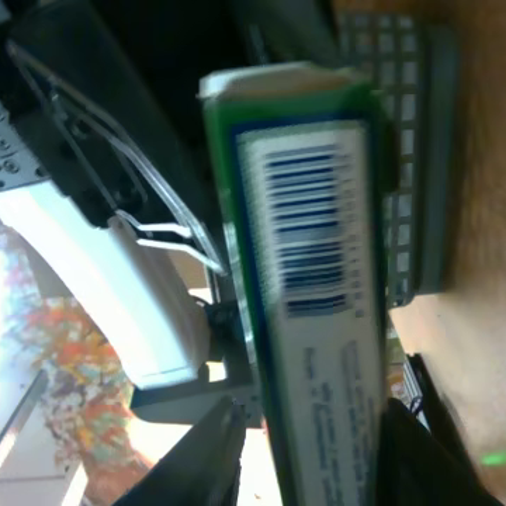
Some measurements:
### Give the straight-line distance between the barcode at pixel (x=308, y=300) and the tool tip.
3.9 centimetres

